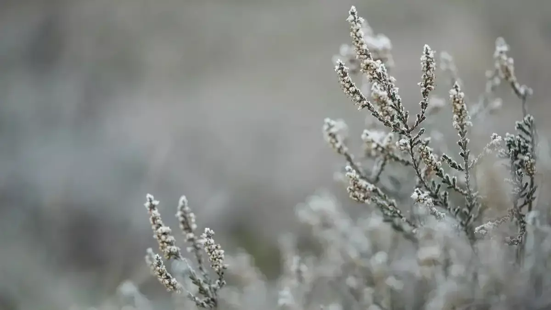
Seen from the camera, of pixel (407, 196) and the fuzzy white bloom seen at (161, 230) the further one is pixel (407, 196).
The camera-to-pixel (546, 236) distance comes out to 39 cm.
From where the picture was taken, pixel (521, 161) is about 41 cm away.
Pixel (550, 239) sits 39 cm from the camera.
